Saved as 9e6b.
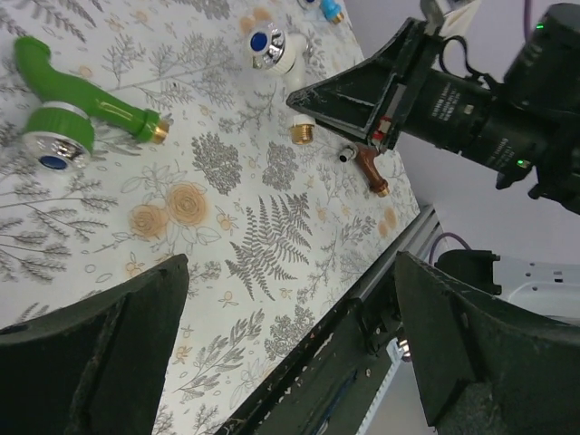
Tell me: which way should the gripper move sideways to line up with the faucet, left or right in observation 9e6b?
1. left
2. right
1. left
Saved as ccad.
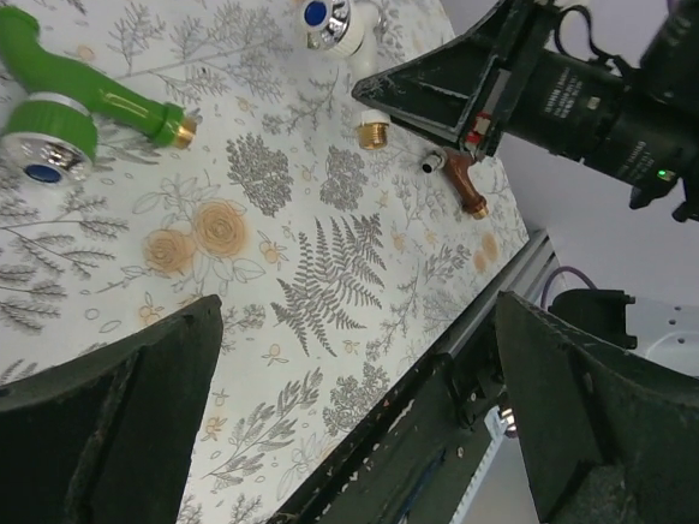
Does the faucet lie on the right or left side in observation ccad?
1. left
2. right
1. left
